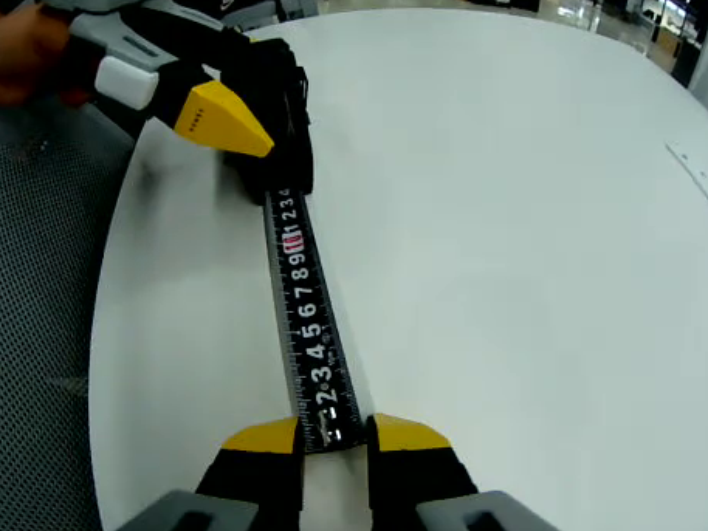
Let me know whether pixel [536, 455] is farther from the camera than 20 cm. No.
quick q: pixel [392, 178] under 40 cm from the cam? Yes.
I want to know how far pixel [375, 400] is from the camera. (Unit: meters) Approximately 0.134 m.
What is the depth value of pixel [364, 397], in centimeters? Approximately 13.4 cm.
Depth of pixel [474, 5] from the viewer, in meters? Approximately 2.883 m.
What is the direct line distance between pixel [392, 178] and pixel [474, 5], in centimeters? Approximately 438.8 cm.
